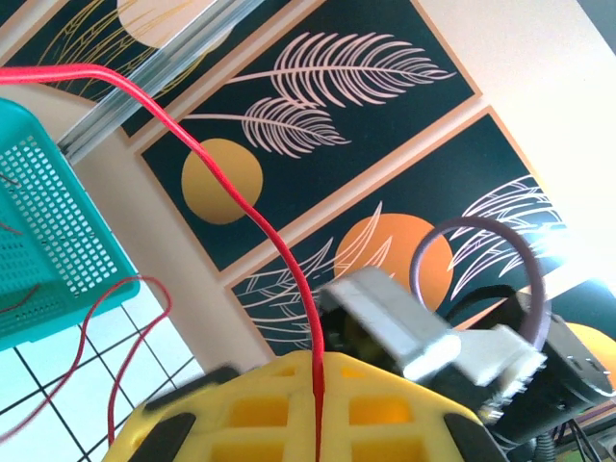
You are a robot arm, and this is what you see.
What is the direct line distance between the spot at (80, 153) and the spot at (380, 356) (centimetres)? Answer in a sentence.
=> The spot at (80, 153) and the spot at (380, 356) sit about 91.1 cm from each other.
What's farther from the viewpoint: the spot at (80, 153) or the spot at (53, 93)? Answer in a sentence.
=> Comparing how far the spot at (80, 153) and the spot at (53, 93) are from the camera, the farther is the spot at (80, 153).
Distance from camera to the spot at (174, 333): does it exceed 44 cm?
=> Yes.
Find which of the spot at (412, 51) and the spot at (380, 356) lies farther from the camera. Answer in a sentence.
=> Given the spot at (412, 51) and the spot at (380, 356), the farther one from the lens is the spot at (412, 51).
